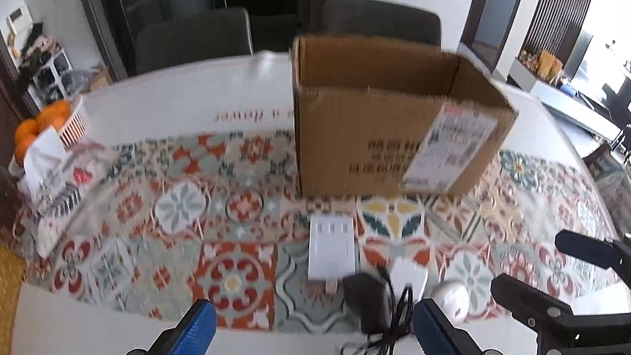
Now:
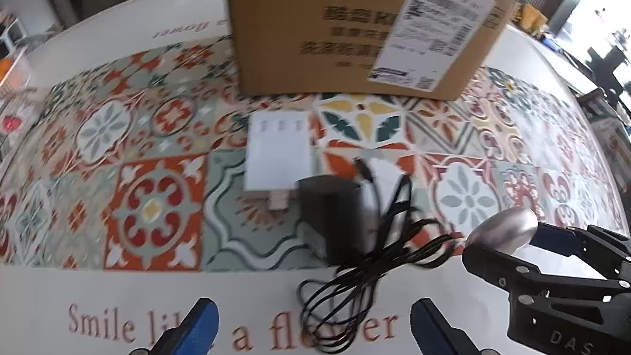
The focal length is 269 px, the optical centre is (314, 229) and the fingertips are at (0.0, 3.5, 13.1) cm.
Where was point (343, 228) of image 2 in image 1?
[372, 310]
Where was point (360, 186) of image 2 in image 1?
[383, 285]
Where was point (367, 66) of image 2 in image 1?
[397, 178]
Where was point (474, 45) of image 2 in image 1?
[480, 155]
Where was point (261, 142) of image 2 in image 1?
[318, 242]
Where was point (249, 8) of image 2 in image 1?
[312, 142]
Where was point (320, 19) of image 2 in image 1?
[363, 148]
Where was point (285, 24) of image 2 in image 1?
[338, 153]
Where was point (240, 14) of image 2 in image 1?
[304, 144]
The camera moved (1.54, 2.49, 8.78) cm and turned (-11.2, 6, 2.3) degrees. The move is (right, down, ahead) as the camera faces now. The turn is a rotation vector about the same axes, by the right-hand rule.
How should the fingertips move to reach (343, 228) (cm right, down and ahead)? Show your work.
Same point in image 1: (372, 310)
Lens distortion: too large to triangulate
Estimated depth ≈ 14.5 cm
Right of the camera = (x - centre x) * depth / focal length = (343 - 314) * 14.5 / 269 = 1.6 cm
Down from the camera = (y - centre y) * depth / focal length = (228 - 229) * 14.5 / 269 = -0.1 cm
From the fingertips = (right, down, depth) - fingertips = (1.6, -0.1, 14.5) - (0.0, 3.5, 13.1) = (1.6, -3.6, 1.4) cm
Would closing now pinch that exact spot? no
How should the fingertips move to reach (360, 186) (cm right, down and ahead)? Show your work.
Same point in image 1: (383, 285)
Lens distortion: too large to triangulate
Estimated depth ≈ 14.4 cm
Right of the camera = (x - centre x) * depth / focal length = (360 - 314) * 14.4 / 269 = 2.5 cm
Down from the camera = (y - centre y) * depth / focal length = (186 - 229) * 14.4 / 269 = -2.3 cm
From the fingertips = (right, down, depth) - fingertips = (2.5, -2.3, 14.4) - (0.0, 3.5, 13.1) = (2.5, -5.8, 1.3) cm
Would closing now pinch that exact spot? no
